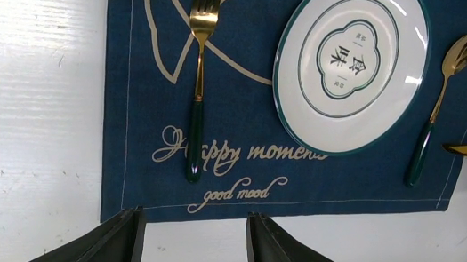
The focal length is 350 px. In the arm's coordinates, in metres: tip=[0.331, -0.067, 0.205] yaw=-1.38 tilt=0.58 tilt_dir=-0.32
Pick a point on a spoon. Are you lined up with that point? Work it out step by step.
Spoon: at (465, 48)
Going straight down, the gripper lands at: (137, 122)
Error right in the image ≈ 0.360 m
Error up in the image ≈ 0.065 m
Image right, in the arm's axes = (cos(yaw), sin(yaw)) = (cos(-1.38), sin(-1.38)) = (0.190, -0.982)
Image up, in the arm's axes = (-sin(yaw), cos(yaw)) = (0.982, 0.190)
Move = error right × image right + error up × image up = 0.360 × (0.190, -0.982) + 0.065 × (0.982, 0.190) = (0.132, -0.341) m
Goal = tip + move = (0.331, -0.067) + (0.132, -0.341) = (0.463, -0.408) m
Distance to move = √(0.132² + (-0.341)²) = 0.366 m
Lined up (within 0.02 m)? 0.366 ≥ 0.02, so no
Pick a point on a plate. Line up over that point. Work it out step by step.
Plate: at (352, 59)
Going straight down, the gripper lands at: (137, 122)
Error right in the image ≈ 0.218 m
Error up in the image ≈ 0.055 m
Image right, in the arm's axes = (cos(yaw), sin(yaw)) = (cos(-1.38), sin(-1.38)) = (0.190, -0.982)
Image up, in the arm's axes = (-sin(yaw), cos(yaw)) = (0.982, 0.190)
Move = error right × image right + error up × image up = 0.218 × (0.190, -0.982) + 0.055 × (0.982, 0.190) = (0.095, -0.204) m
Goal = tip + move = (0.331, -0.067) + (0.095, -0.204) = (0.426, -0.271) m
Distance to move = √(0.095² + (-0.204)²) = 0.225 m
Lined up already (within 0.02 m)? 0.225 ≥ 0.02, so no
